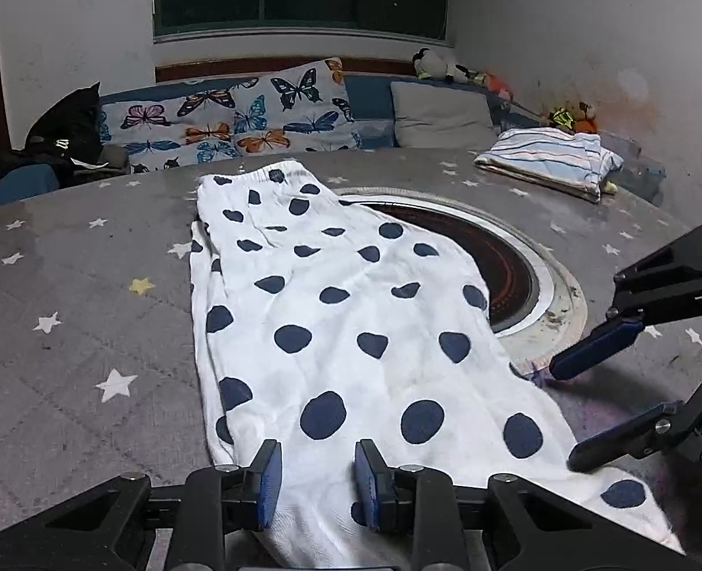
deeper object, the polka-dot garment at (355, 334) vs point (486, 108) = point (486, 108)
the desk at (43, 311) vs the round inset at (506, 264) nearer = desk
front-most of point (612, 163), point (274, 229) = point (274, 229)
farther-by point (300, 171) vs point (338, 448) (centimetres) = 29.4
